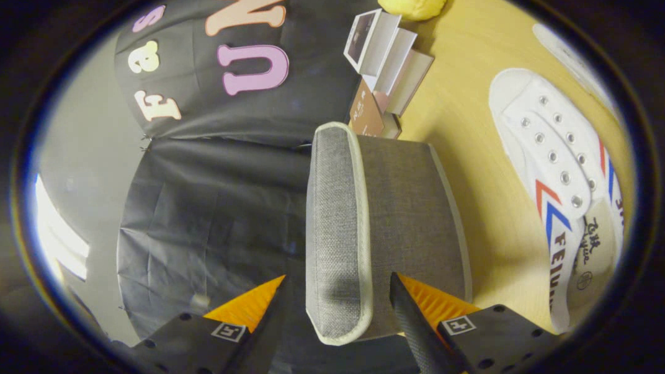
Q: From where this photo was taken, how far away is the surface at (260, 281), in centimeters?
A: ~75 cm
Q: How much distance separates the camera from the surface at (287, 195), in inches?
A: ~39 in
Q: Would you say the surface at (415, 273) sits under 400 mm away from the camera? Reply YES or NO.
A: YES
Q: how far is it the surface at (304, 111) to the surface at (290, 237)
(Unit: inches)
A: ~27 in
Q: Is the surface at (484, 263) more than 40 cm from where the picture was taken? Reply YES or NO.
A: NO
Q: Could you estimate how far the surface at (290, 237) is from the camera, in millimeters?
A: ~888 mm
